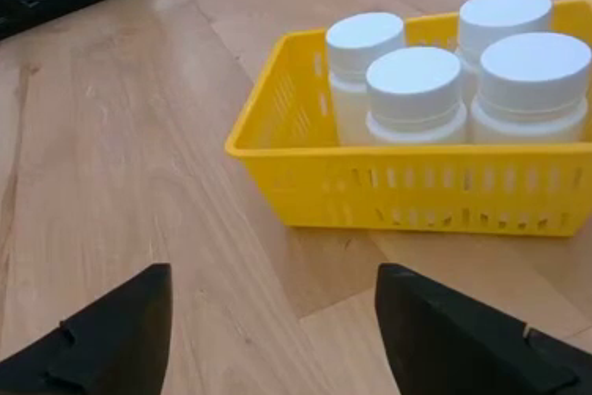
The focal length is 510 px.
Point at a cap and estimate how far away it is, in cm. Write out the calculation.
Pixel: (366, 35)
Edges: (326, 43), (403, 43)
Size in pixels = 403 - 326 = 77 px
Physical size ~ 3.4 cm
Distance = focal length * physical size / size in pixels = 510 * 3.4 / 77 = 22.5 cm
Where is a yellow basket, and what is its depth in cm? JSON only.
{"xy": [469, 188], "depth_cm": 19.8}
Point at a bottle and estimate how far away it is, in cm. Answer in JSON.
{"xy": [529, 104], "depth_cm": 18.2}
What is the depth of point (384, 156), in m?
0.196
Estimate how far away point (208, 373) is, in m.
0.212
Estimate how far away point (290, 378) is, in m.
0.200
